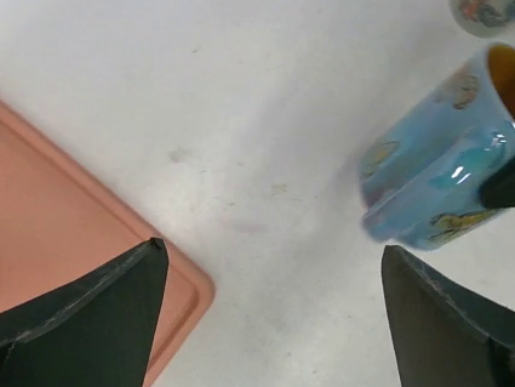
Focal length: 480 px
If the gripper picked up the blue handle, would it bring it closer to the camera or farther from the camera to place it at the pink tray near (38, 223)?
Options: closer | farther
farther
For the pink tray near (38, 223) to reach the location of the shell mug near (423, 175), what distances along the camera's left/right, up/down and forward/back are needed?
Options: left: 275 millimetres, up: 32 millimetres, back: 165 millimetres | left: 275 millimetres, down: 32 millimetres, back: 165 millimetres | right: 275 millimetres, down: 32 millimetres, back: 165 millimetres | right: 275 millimetres, up: 32 millimetres, back: 165 millimetres
right: 275 millimetres, up: 32 millimetres, back: 165 millimetres
For a robot that picked up the pink tray near (38, 223), which way would it carry it to reach the blue handle, left or right in the frame?
Options: left | right
right
The blue handle is the goal: which vertical direction on screen gets the pink tray near (38, 223) there?
Options: down | up
up
